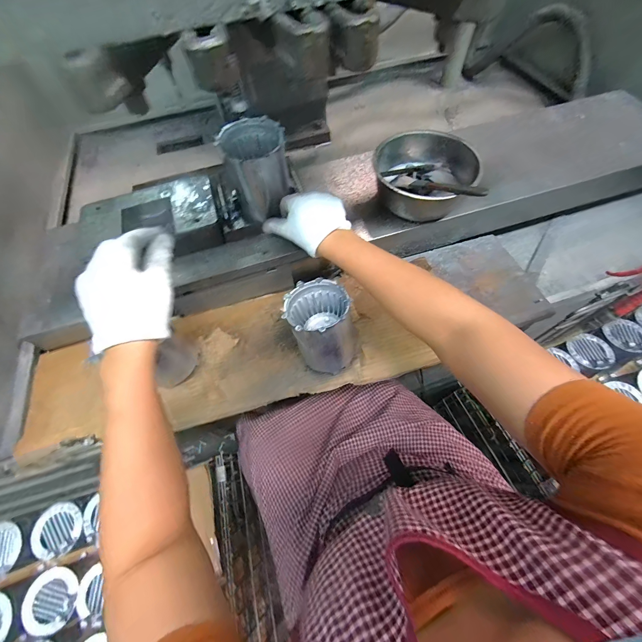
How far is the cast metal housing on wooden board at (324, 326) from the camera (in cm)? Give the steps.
Endpoints: (319, 278), (319, 373)
Actual span ≈ 14.8 cm
Span in pixels = 373 - 278 = 95 px
Focal length ≈ 290 px
Depth = focal length * actual span / span in pixels = 290 * 14.8 / 95 = 45.2 cm
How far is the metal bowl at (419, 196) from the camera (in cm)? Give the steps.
Endpoints: (373, 169), (482, 169)
Actual span ≈ 20.6 cm
Span in pixels = 482 - 373 = 109 px
Depth = focal length * actual span / span in pixels = 290 * 20.6 / 109 = 54.8 cm
